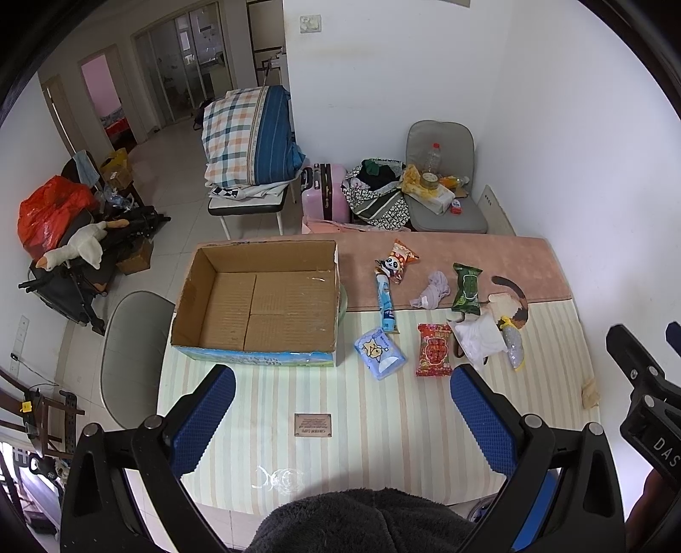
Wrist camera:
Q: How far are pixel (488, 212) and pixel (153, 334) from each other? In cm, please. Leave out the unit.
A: 138.3
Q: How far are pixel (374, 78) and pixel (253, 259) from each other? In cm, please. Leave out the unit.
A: 94.6
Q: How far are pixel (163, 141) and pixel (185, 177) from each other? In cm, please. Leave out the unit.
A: 152.2
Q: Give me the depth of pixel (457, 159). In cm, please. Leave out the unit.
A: 109.3
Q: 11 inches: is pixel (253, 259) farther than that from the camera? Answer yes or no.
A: Yes.
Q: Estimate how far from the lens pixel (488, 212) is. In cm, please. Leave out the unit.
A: 107.2
